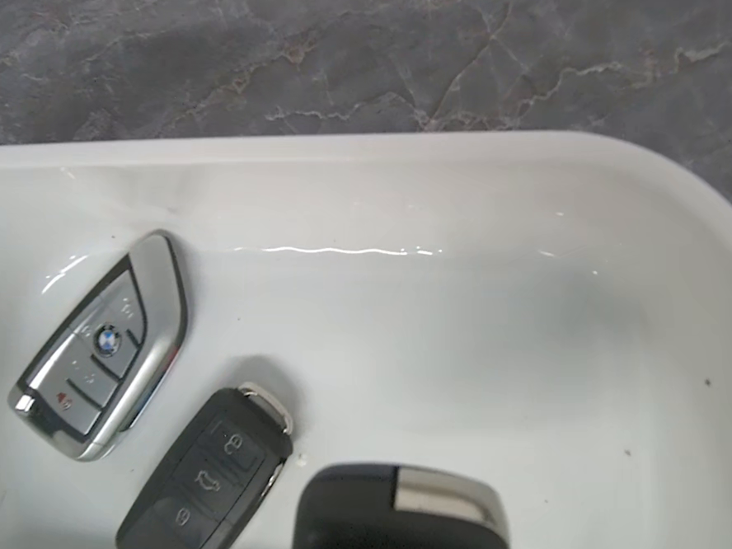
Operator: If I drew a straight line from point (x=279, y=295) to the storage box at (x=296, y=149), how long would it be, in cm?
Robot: 7.2
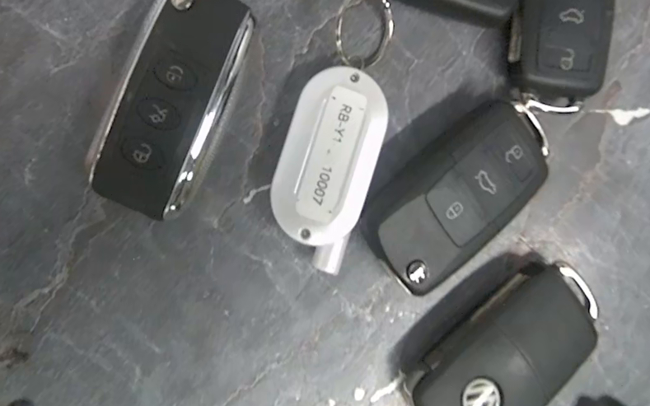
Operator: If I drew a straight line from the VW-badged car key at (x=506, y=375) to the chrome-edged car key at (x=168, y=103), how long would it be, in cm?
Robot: 12.9
